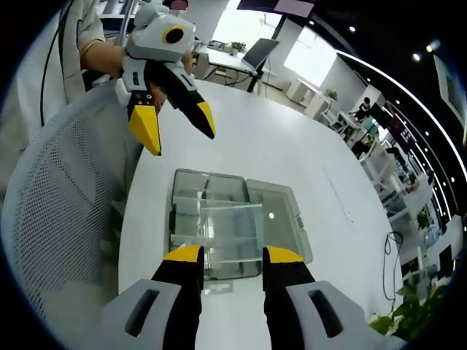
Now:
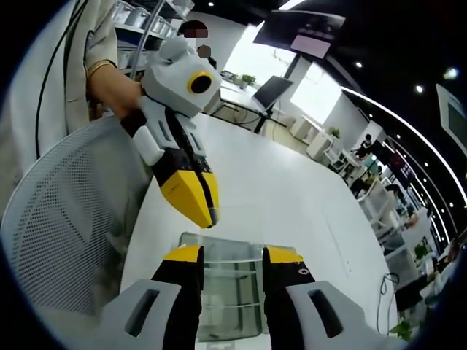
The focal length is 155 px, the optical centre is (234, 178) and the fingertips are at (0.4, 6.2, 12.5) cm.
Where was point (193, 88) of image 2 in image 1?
[168, 40]
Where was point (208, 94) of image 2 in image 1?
[182, 43]
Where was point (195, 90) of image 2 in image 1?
[170, 41]
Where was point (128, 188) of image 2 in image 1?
[126, 146]
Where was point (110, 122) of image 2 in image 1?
[104, 87]
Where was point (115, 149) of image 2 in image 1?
[111, 110]
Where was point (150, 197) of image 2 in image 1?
[146, 151]
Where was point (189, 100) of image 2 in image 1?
[165, 49]
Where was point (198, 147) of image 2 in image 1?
[190, 84]
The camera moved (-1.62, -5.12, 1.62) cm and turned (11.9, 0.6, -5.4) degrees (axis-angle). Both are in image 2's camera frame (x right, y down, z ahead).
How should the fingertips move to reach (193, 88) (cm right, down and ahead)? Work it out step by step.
Same point in image 1: (168, 40)
Lens distortion: too large to triangulate
Depth ≈ 13.3 cm
Right of the camera ≈ -4.1 cm
Down from the camera ≈ -9.0 cm
From the fingertips = (right, down, depth) - fingertips = (-4.1, -9.0, 13.3) - (0.4, 6.2, 12.5) = (-4.5, -15.2, 0.8) cm
Between the fingers? no
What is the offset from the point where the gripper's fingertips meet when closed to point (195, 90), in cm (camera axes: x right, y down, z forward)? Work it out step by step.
Same point in image 1: (170, 41)
Lens distortion: too large to triangulate
Depth ≈ 13.7 cm
Right of the camera ≈ -3.9 cm
Down from the camera ≈ -9.0 cm
From the fingertips = (right, down, depth) - fingertips = (-3.9, -9.0, 13.7) - (0.4, 6.2, 12.5) = (-4.3, -15.2, 1.2) cm
Between the fingers? no
